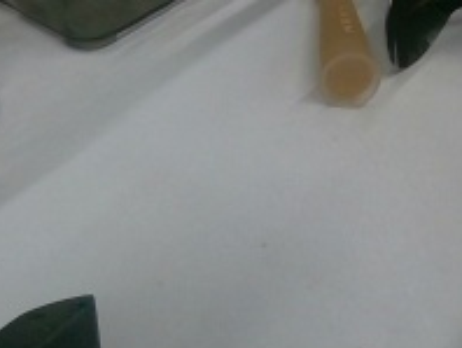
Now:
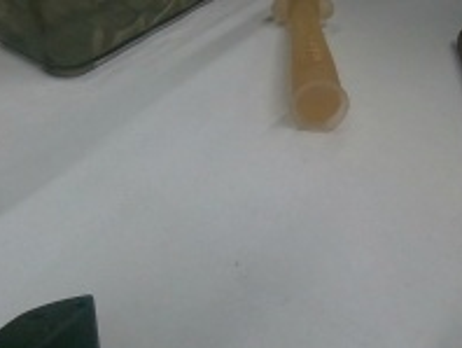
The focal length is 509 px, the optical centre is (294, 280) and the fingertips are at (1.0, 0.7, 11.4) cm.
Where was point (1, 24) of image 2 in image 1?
out of view
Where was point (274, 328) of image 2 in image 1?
[301, 312]
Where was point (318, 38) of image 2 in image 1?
[348, 8]
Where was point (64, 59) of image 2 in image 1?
[85, 31]
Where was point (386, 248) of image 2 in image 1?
[419, 231]
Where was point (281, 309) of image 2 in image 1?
[309, 292]
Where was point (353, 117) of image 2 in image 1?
[385, 92]
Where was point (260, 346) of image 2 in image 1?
[286, 331]
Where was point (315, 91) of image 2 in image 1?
[345, 64]
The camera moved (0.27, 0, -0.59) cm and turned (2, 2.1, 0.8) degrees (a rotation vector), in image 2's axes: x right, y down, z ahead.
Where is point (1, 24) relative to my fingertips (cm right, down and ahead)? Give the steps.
Match in image 1: out of view, so can't triangulate
Estimated depth ≈ 18.3 cm
Right of the camera ≈ -10.7 cm
Down from the camera ≈ -9.3 cm
Offset = (right, down, depth) - fingertips = (-10.7, -9.3, 18.3) - (1.0, 0.7, 11.4) = (-11.7, -10.0, 6.9) cm
Is that point where the fingertips would close? no
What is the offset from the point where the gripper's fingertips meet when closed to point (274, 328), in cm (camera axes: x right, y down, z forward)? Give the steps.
Match in image 1: (301, 312)
Lens distortion: small
Without the rotation = (301, 312) rotated by (-2, -2.1, -0.8) degrees = (283, 330)
Parallax in x = 283 - 274 = 9 px, too small to triangulate
Estimated depth ≈ 13.8 cm
Right of the camera = (x - centre x) * depth / focal length = (274 - 294) * 13.8 / 509 = -0.5 cm
Down from the camera = (y - centre y) * depth / focal length = (328 - 280) * 13.8 / 509 = 1.3 cm
Offset = (right, down, depth) - fingertips = (-0.5, 1.3, 13.8) - (1.0, 0.7, 11.4) = (-1.5, 0.6, 2.4) cm
Is that point where the fingertips would close? no
